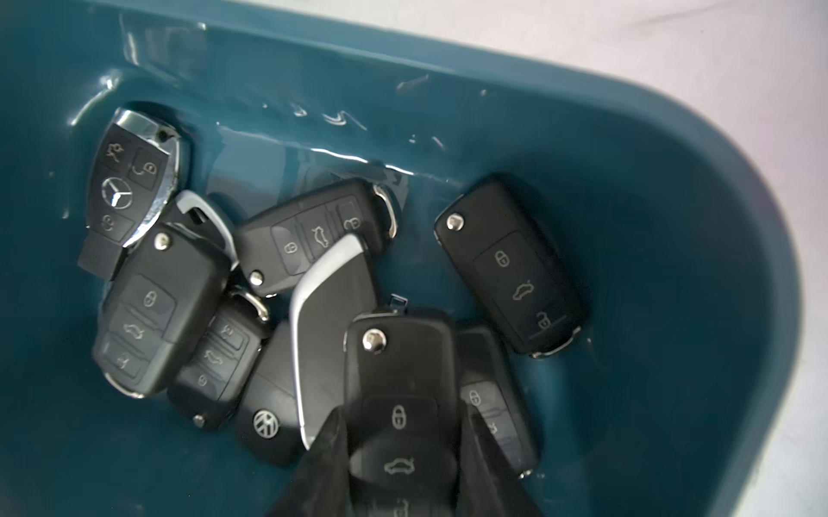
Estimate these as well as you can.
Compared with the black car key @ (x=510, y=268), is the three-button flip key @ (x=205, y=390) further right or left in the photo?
left
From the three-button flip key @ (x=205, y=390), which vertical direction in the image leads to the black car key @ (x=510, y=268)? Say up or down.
up
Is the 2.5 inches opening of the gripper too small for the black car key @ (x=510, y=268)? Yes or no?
no
